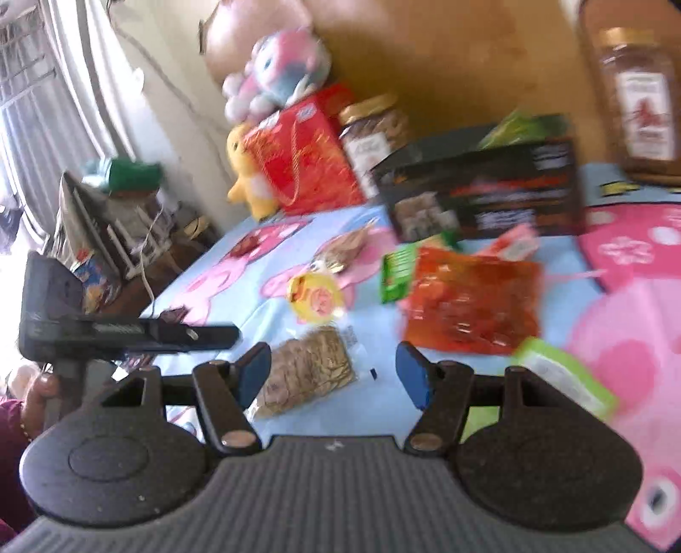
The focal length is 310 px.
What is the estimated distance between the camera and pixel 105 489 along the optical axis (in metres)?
0.034

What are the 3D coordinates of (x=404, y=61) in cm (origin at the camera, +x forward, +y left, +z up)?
(42.2, -11.7, 34.1)

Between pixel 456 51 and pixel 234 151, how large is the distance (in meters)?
0.473

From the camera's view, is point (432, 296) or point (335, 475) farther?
point (432, 296)

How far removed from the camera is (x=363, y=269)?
321mm

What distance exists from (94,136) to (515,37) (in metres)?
1.325

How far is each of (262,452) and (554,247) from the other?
0.824 ft

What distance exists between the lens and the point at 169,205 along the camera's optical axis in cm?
90.0

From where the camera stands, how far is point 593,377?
11.4cm

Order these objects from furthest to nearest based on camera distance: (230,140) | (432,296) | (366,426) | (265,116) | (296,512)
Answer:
(230,140) → (265,116) → (432,296) → (366,426) → (296,512)

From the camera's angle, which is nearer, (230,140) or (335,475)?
(335,475)

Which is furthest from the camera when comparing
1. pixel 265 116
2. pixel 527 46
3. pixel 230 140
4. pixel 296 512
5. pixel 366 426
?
pixel 230 140

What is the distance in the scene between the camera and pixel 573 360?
0.124 meters

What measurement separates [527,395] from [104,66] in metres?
1.189

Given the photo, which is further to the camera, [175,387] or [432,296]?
[432,296]

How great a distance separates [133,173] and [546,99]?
991mm

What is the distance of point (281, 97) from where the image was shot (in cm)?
46.4

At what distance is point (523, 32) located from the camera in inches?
10.88

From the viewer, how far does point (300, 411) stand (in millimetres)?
202

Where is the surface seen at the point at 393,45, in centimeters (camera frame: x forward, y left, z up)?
(40.8, -10.0, 36.5)

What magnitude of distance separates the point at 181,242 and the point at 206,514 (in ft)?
2.907

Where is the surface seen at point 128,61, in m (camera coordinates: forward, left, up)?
(0.596, 0.565, 0.587)

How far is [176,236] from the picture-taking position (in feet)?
2.696
